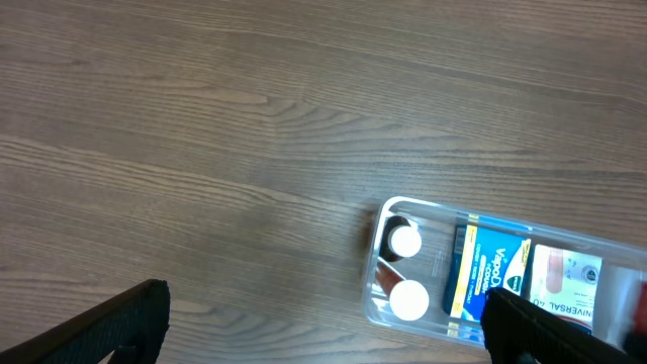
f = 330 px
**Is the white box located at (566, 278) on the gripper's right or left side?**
Easy: right.

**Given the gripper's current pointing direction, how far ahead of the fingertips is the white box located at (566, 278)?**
Around 228 millimeters to go.

